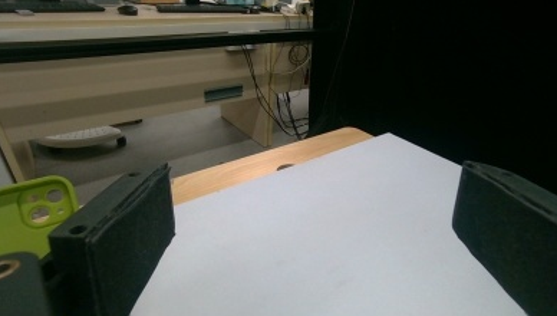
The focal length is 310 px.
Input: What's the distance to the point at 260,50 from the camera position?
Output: 63.3 inches
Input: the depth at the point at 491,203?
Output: 3.1 inches
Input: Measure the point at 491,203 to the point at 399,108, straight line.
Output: 61.8 inches
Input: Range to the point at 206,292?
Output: 12.3 inches
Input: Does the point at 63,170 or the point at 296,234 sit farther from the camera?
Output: the point at 63,170
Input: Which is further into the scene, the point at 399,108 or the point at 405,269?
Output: the point at 399,108
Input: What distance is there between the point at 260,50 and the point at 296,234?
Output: 54.6 inches
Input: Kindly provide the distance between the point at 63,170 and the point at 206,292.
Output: 66.0 inches
